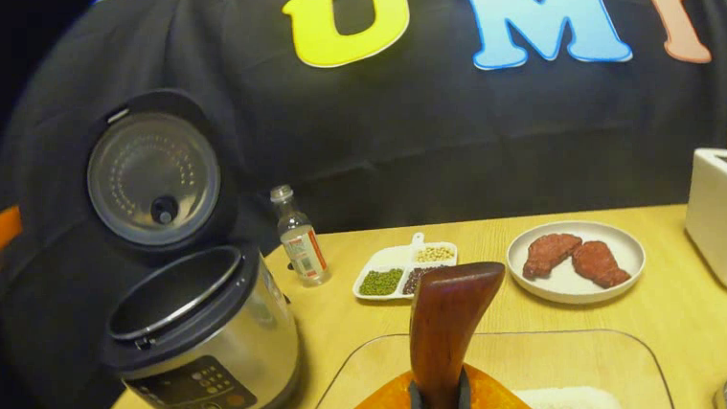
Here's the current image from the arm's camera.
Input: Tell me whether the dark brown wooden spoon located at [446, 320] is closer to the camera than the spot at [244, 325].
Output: Yes
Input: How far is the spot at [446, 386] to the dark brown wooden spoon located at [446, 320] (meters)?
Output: About 0.034 m
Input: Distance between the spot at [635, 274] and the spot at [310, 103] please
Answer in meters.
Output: About 0.761 m
